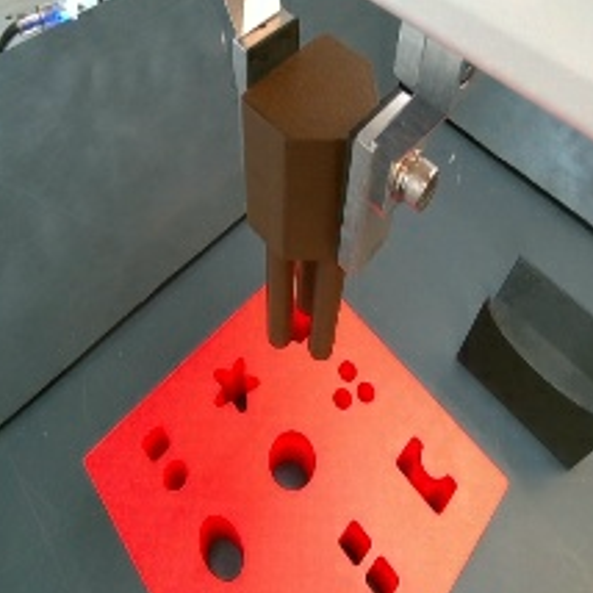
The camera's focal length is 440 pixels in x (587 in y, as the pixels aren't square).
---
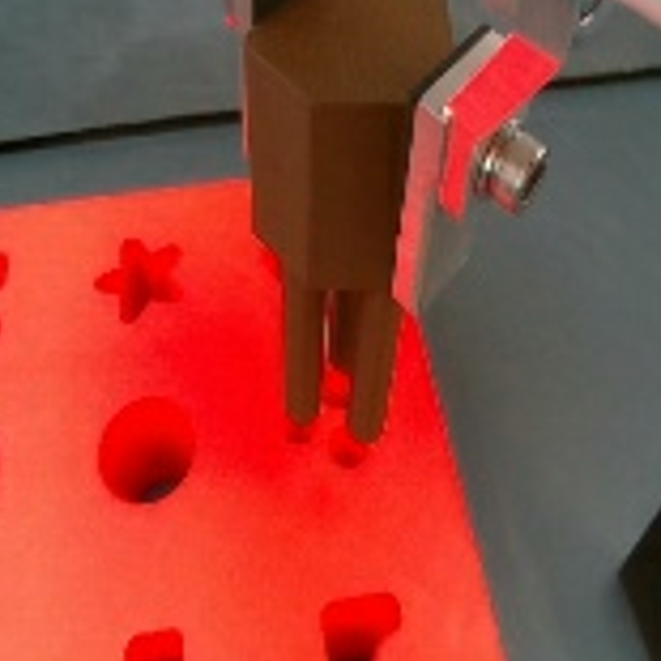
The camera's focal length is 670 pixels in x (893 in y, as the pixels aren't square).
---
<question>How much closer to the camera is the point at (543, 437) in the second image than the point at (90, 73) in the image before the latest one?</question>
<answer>7.7 centimeters</answer>
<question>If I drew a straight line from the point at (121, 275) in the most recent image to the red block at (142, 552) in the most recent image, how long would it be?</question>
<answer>10.2 centimeters</answer>
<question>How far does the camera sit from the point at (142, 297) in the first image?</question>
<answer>43.5 centimeters</answer>
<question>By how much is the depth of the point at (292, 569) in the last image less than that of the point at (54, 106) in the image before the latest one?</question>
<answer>15.3 centimeters</answer>
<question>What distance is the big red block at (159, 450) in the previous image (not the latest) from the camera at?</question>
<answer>34.7 centimeters</answer>
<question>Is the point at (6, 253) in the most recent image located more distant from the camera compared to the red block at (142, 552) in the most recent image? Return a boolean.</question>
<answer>True</answer>
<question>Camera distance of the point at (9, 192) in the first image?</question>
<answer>36.5 centimeters</answer>
